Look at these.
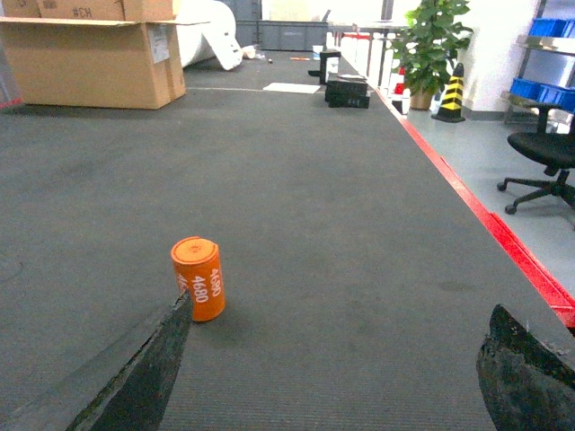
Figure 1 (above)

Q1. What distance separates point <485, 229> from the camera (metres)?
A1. 0.564 m or so.

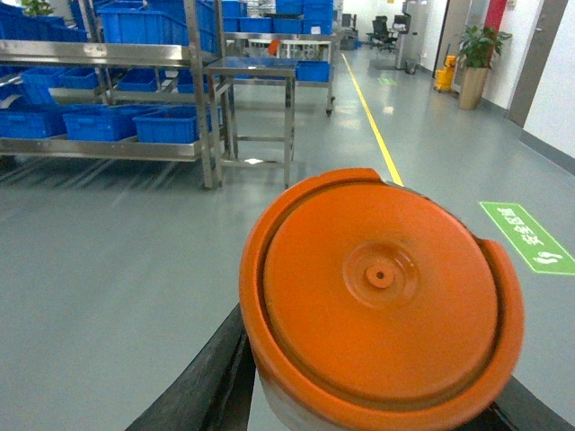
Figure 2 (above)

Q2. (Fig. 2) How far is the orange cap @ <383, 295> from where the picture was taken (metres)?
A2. 0.066 m, roughly.

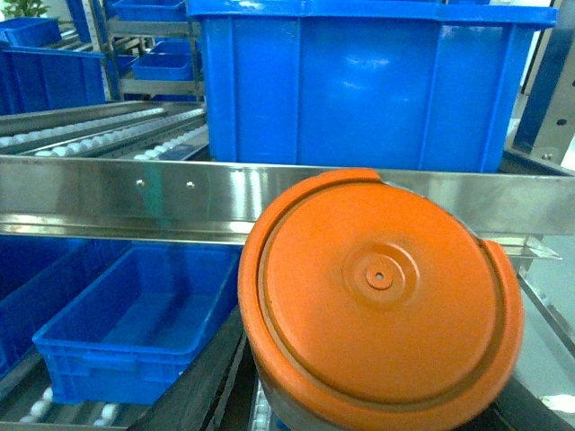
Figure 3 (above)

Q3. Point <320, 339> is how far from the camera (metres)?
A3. That's 0.062 m.

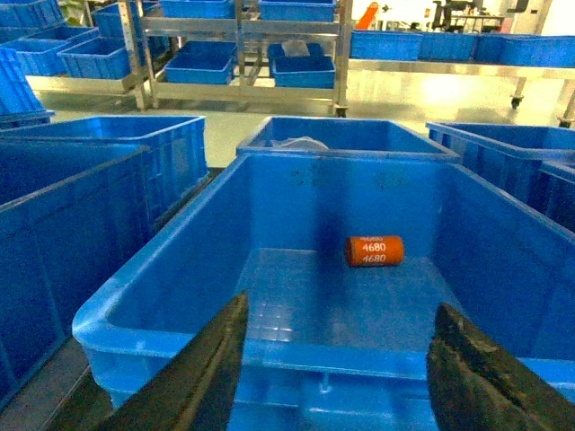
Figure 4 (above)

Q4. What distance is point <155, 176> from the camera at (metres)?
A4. 0.658 m.

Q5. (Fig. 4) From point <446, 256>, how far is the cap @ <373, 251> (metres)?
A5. Straight line: 0.099 m.

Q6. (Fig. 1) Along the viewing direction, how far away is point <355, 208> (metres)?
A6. Close to 0.611 m.

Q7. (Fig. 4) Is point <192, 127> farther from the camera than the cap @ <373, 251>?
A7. Yep

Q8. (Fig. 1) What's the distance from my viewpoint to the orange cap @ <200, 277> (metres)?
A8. It's roughly 0.349 m from the lens.

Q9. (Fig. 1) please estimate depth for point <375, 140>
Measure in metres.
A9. It's about 0.929 m away.

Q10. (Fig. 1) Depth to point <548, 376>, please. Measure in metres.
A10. 0.074 m.

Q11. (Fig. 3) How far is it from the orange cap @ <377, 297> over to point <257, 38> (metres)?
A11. ~0.344 m

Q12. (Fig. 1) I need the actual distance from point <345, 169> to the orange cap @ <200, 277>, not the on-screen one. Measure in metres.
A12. Best guess: 0.484 m.

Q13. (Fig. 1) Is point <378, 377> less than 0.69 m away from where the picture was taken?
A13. Yep

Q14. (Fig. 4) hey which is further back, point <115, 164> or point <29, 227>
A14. I think point <115, 164>.

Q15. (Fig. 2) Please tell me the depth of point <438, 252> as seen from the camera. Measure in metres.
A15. About 0.067 m.

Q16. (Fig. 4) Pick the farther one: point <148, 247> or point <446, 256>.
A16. My answer is point <446, 256>.

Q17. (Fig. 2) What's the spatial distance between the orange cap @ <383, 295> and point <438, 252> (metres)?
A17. About 0.013 m apart.

